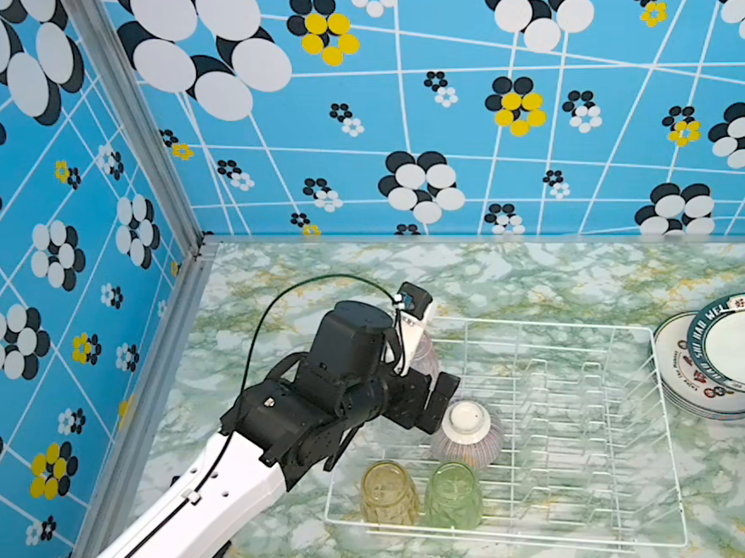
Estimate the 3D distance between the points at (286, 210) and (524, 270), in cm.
47.5
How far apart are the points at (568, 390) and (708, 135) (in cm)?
50.9
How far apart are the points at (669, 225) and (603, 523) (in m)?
0.631
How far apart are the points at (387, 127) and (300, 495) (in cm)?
61.5
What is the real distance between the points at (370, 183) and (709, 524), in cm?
79.7
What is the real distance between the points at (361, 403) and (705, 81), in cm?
78.3
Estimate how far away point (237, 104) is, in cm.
104.2
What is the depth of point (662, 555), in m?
0.849
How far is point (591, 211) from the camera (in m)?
1.221
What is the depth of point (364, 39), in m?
0.961
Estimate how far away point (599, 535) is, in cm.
87.0
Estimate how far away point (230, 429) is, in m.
0.508
